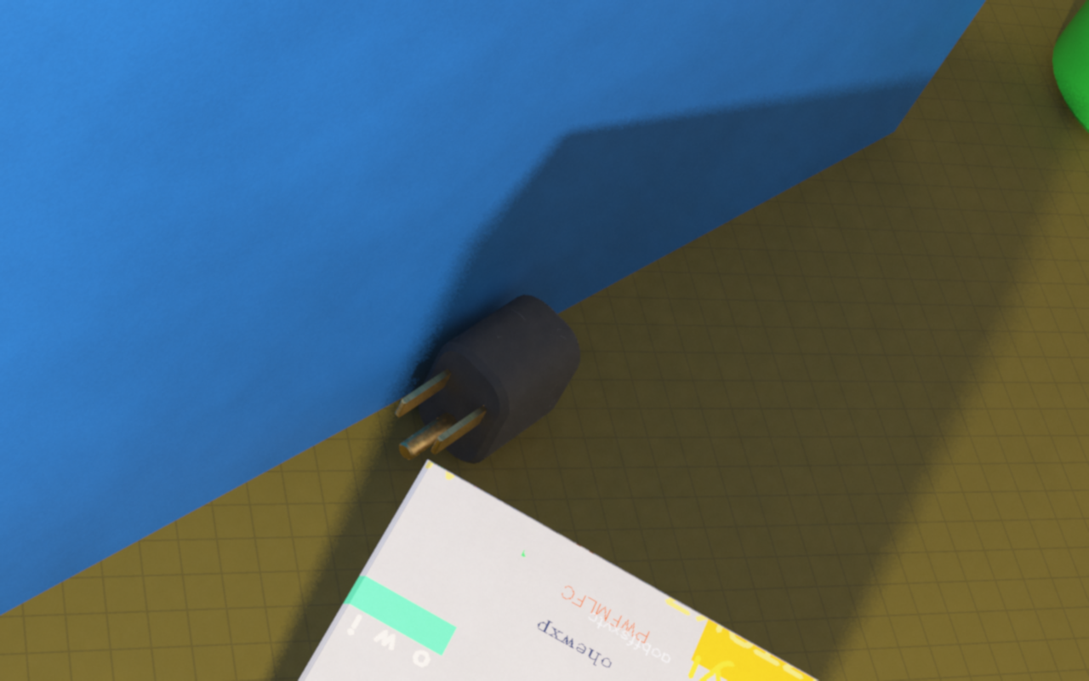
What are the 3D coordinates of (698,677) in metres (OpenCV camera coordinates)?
(0.024, 0.052, 0.315)

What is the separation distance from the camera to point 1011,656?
0.54m

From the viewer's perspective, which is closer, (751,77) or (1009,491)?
(751,77)

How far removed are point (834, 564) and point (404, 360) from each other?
12.7 cm

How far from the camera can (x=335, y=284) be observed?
1.427 ft

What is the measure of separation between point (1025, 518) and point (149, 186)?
307 millimetres

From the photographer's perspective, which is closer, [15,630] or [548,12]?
[548,12]

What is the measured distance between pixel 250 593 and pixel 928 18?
250 millimetres

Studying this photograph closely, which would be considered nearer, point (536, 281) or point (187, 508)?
point (187, 508)

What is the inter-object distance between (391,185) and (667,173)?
0.420 feet

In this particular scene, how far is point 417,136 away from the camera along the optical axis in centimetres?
40.4

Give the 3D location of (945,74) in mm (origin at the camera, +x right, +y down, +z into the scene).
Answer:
(130, -86, 669)

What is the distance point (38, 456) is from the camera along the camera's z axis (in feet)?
1.32

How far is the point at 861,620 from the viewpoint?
52.9 cm

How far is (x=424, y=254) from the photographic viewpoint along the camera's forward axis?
45.5 cm

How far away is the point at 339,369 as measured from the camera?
475mm

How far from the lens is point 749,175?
0.58m
